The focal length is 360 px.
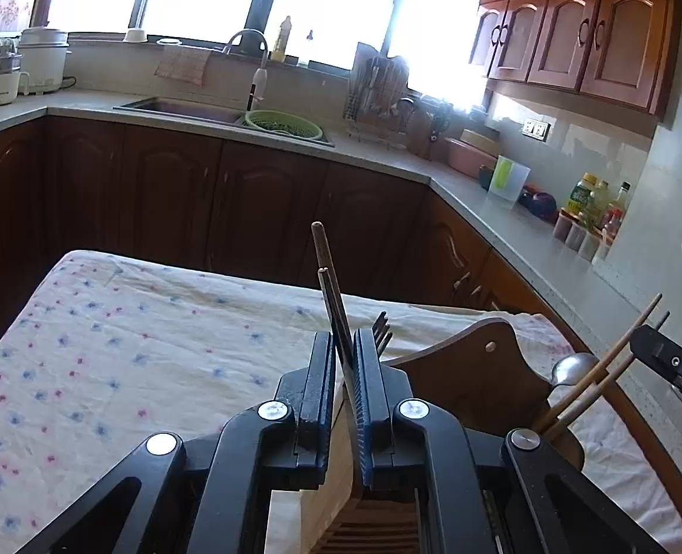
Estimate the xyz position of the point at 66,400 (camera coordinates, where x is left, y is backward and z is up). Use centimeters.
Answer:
(23.4, -23.4, -11.2)

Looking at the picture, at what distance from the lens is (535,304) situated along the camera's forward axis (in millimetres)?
662

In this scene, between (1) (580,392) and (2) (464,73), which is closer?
(1) (580,392)

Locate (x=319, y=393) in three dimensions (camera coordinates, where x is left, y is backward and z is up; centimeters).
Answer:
(0.5, -8.7, -2.9)

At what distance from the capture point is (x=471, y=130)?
1668mm

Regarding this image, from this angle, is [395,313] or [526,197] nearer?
[395,313]

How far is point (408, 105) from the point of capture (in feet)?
4.57

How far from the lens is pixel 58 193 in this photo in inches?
40.55

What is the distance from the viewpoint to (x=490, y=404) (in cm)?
19.8

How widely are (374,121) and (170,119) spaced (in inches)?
32.73

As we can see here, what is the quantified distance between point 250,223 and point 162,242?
337mm

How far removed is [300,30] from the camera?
1.42 metres

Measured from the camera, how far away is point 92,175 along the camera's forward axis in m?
1.03

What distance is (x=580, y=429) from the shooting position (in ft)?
1.21

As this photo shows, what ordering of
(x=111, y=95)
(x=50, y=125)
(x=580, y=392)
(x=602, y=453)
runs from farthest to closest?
(x=111, y=95) > (x=50, y=125) > (x=602, y=453) > (x=580, y=392)

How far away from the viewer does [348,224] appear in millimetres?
1265

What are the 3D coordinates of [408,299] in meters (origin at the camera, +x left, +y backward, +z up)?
(-0.232, -1.238, -0.077)

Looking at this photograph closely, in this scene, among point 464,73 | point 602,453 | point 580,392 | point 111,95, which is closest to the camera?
point 580,392

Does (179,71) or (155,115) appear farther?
(179,71)

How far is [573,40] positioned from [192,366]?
1337 mm

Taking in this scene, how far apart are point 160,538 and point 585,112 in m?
1.55

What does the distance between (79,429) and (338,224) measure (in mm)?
1105

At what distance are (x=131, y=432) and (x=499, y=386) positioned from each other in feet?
0.89
